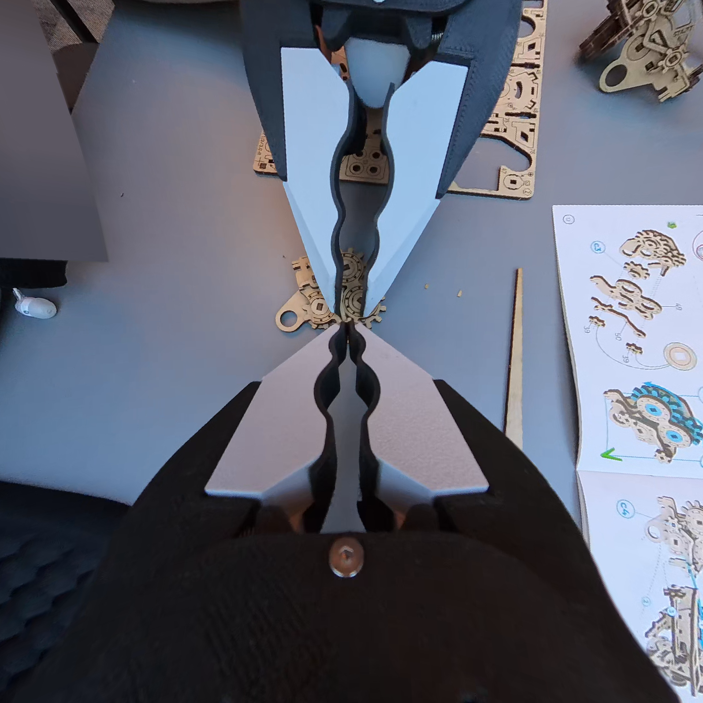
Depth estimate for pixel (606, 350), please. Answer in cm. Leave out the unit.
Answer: 15.7
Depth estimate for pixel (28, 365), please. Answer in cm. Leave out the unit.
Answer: 18.3
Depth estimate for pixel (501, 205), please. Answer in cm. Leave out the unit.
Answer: 18.3
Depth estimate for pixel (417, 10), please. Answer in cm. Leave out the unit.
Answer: 9.2
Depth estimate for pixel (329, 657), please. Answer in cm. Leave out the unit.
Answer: 4.0
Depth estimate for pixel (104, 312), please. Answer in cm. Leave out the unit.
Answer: 18.7
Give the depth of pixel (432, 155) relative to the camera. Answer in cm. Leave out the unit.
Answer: 11.3
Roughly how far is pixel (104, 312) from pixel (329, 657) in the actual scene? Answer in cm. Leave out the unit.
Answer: 22.3
